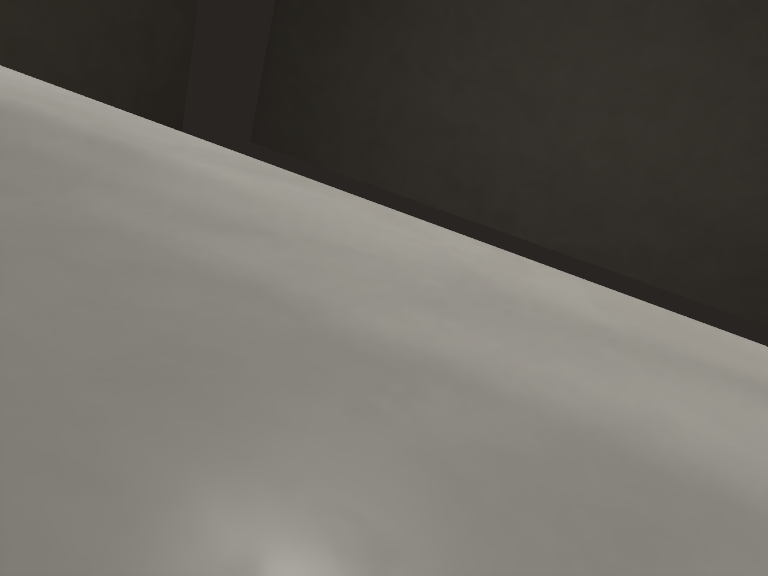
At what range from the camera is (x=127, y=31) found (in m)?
4.667

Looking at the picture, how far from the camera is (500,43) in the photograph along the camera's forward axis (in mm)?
5834

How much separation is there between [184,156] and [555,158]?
6060 millimetres

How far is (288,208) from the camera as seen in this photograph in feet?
1.790

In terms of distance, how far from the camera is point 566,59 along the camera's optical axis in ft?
18.502

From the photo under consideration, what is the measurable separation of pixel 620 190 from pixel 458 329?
6.307 metres

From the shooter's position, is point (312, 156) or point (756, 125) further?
point (312, 156)

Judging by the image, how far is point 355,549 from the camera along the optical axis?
15.7cm

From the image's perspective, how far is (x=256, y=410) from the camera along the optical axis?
0.207 meters

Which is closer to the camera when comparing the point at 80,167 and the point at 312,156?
the point at 80,167

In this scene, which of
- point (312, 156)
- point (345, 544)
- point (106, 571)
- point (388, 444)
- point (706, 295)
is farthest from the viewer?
point (312, 156)

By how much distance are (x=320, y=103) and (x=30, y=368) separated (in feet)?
23.705

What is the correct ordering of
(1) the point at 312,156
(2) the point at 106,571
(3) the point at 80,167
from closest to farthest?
(2) the point at 106,571 < (3) the point at 80,167 < (1) the point at 312,156

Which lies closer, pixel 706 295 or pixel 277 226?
pixel 277 226

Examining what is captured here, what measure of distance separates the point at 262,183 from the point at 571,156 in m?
6.054

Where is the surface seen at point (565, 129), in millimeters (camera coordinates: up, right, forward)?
(2011, 2303, 5834)

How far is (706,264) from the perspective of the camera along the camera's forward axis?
224.11 inches

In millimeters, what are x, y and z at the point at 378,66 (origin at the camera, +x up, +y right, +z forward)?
(3085, -77, 6405)

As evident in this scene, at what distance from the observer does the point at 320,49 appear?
6615mm

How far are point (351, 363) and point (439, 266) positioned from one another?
259 mm

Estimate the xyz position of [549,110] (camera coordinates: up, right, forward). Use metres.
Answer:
(2.254, 2.102, 5.840)

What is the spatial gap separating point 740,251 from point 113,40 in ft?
24.062

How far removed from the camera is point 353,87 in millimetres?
6595
